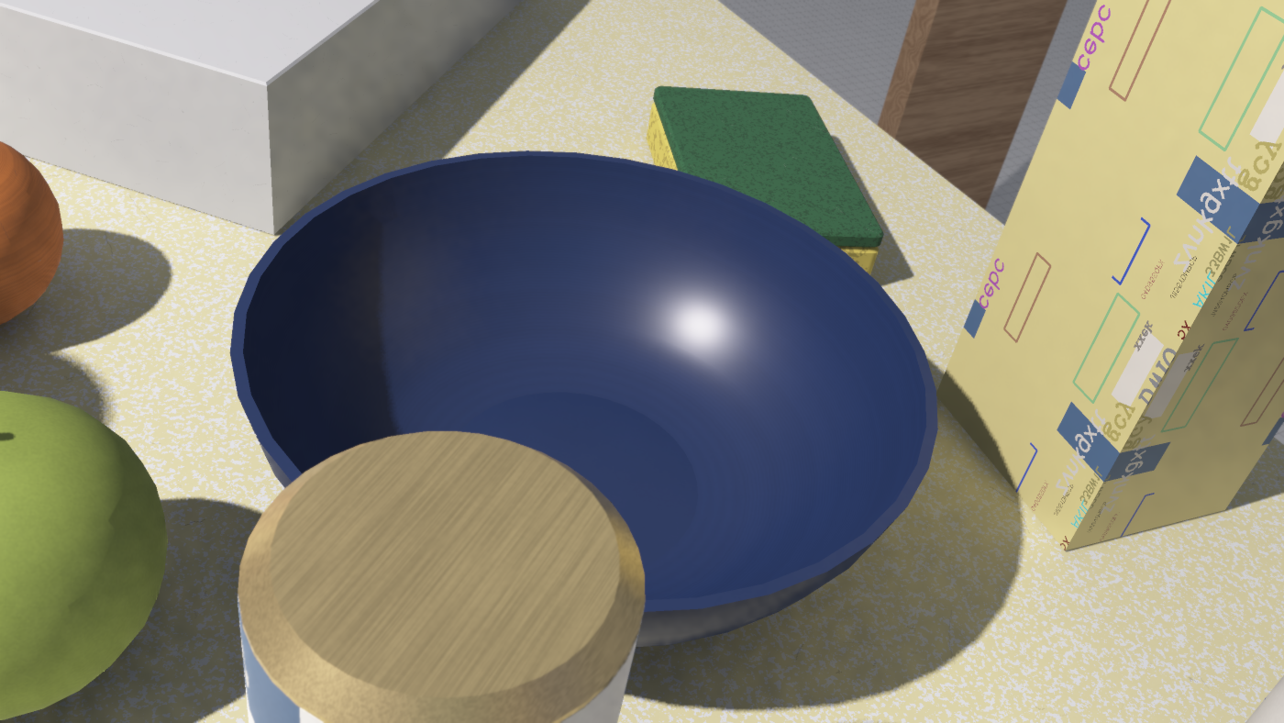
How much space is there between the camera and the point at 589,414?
37.6cm

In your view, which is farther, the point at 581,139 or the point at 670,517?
the point at 581,139

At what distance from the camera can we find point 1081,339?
0.348 meters

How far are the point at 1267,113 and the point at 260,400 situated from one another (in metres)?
0.249

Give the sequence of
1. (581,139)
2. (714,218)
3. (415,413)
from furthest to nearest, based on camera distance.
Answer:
(581,139) → (714,218) → (415,413)

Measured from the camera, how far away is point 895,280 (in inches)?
18.39

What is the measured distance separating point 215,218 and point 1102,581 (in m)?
0.318

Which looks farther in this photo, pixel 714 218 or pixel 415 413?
pixel 714 218

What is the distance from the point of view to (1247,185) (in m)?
0.291

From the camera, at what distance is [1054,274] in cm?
35.5

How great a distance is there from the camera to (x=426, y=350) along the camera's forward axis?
1.223 ft

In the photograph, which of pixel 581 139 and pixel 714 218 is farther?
pixel 581 139

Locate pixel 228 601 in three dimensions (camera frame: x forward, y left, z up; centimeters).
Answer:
(30.8, 10.5, -6.1)

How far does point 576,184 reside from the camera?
1.283 ft

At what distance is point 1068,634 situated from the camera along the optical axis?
0.343 m

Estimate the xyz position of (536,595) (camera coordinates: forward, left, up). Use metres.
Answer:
(0.155, 0.013, -0.030)

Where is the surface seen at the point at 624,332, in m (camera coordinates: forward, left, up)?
(0.395, 0.006, 0.009)

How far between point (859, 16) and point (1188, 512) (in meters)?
2.742

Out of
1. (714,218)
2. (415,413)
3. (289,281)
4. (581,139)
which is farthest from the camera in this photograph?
(581,139)

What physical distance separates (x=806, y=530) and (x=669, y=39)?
1.119 feet

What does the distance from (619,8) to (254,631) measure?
51.8 cm

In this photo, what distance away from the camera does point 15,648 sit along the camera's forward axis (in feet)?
0.793

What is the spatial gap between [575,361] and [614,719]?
0.760ft
